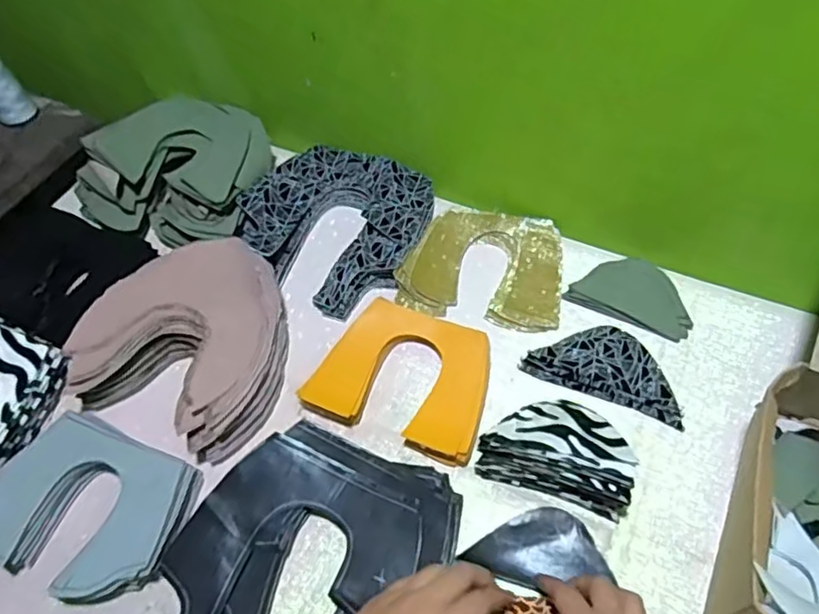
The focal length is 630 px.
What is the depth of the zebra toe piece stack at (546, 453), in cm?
51.3
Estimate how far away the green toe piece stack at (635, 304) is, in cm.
63.5
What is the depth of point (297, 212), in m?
0.66
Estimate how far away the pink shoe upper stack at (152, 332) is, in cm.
58.6
